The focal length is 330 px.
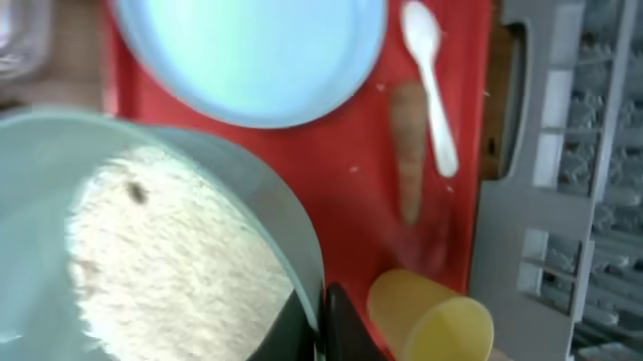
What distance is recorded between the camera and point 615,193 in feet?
1.22

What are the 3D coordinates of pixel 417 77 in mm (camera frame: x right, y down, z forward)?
(84, -92, 286)

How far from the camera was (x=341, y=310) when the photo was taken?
73 millimetres

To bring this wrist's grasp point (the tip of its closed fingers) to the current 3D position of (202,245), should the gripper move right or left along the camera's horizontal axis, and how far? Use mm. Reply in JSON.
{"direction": "left", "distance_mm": 41}

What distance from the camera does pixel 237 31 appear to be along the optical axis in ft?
0.77

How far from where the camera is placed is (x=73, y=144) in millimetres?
98

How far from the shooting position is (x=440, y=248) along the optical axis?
321mm

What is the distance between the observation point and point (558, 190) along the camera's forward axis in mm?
261

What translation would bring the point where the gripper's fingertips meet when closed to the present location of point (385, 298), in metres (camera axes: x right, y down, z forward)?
(0.053, 0.063, 0.173)

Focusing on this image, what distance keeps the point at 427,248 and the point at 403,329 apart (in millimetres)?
108

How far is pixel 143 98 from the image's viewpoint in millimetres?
225

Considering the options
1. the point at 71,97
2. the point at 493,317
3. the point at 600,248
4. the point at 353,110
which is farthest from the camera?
the point at 600,248

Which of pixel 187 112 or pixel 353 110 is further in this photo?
pixel 353 110

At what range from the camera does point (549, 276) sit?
0.27 meters

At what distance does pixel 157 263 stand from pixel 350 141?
19.2 centimetres

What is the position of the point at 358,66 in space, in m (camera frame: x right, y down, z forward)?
(0.028, -0.089, 0.250)

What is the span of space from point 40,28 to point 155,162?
0.18m

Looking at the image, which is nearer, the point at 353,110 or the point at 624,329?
the point at 353,110

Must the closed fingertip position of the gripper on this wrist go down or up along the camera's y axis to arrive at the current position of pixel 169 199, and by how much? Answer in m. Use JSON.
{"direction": "up", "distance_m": 0.028}

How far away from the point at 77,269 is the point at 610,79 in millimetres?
328

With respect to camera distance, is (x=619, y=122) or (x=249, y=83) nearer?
(x=249, y=83)

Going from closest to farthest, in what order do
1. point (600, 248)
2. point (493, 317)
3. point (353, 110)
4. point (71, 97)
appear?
1. point (71, 97)
2. point (353, 110)
3. point (493, 317)
4. point (600, 248)

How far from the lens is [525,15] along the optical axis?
282 millimetres

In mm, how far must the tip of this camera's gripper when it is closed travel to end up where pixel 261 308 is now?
32

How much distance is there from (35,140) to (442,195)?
0.972 ft

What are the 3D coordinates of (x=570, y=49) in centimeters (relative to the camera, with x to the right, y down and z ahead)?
(19.3, -10.3, 25.2)

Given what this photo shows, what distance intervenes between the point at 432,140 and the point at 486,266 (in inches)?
5.38
